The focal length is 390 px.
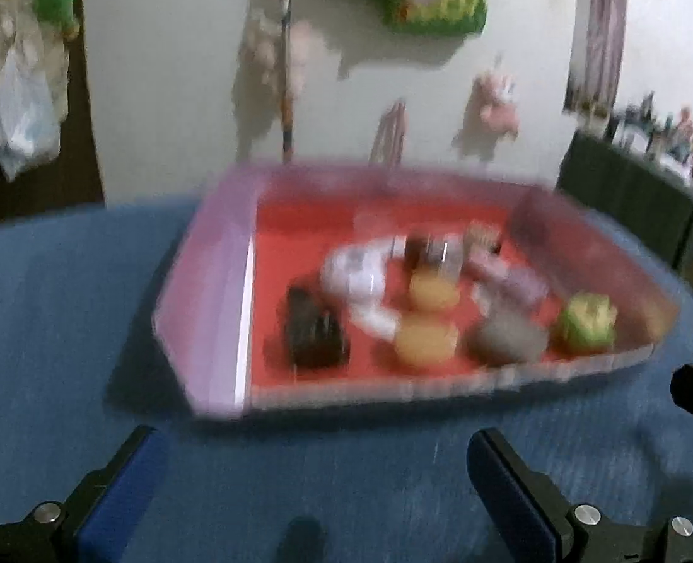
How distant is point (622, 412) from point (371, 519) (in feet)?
0.61

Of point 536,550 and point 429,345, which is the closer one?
point 536,550

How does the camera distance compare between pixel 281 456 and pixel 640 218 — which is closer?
pixel 281 456

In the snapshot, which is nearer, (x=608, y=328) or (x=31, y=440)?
(x=31, y=440)

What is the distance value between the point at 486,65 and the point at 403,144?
44.5cm

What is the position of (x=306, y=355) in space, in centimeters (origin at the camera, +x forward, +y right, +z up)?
(20.4, -2.1, -4.0)

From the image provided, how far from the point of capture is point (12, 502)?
117 mm

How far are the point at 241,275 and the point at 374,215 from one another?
0.402 ft

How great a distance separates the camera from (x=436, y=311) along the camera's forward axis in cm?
27.5

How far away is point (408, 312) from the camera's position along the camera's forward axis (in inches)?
10.78

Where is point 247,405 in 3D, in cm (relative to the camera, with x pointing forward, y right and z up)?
(15.2, -4.1, -5.1)

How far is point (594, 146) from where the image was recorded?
1230 mm

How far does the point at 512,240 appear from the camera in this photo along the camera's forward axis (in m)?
0.38

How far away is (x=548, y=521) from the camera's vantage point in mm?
61

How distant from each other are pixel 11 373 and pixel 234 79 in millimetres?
1184

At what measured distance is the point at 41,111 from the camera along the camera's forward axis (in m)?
0.61

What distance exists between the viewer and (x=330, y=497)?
156 mm
